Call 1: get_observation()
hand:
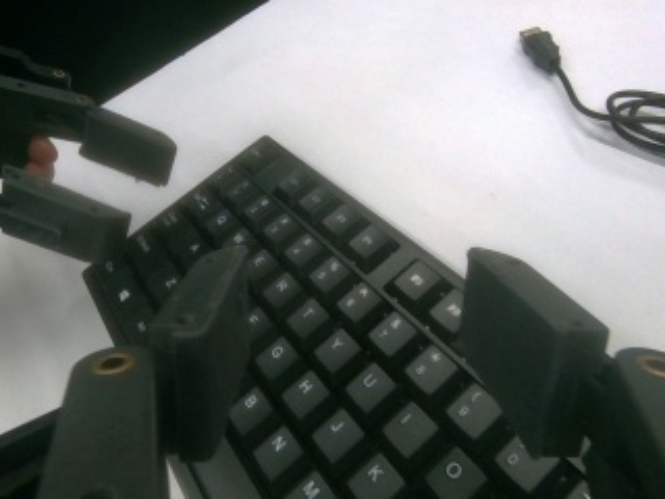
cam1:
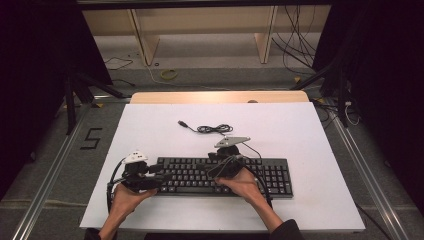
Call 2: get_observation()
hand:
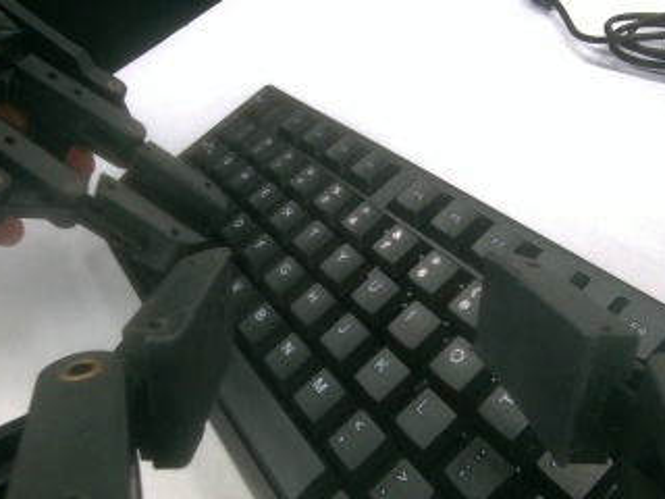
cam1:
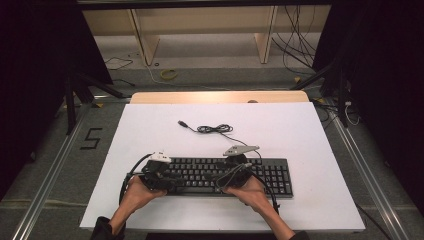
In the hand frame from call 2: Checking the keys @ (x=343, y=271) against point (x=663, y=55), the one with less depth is the keys @ (x=343, y=271).
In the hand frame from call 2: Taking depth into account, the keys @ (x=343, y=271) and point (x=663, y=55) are 17.7 centimeters apart.
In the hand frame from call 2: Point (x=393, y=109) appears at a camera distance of 25.1 centimeters.
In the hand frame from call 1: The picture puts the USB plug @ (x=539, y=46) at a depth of 27.0 centimeters.
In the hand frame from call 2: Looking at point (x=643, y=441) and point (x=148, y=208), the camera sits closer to point (x=643, y=441).
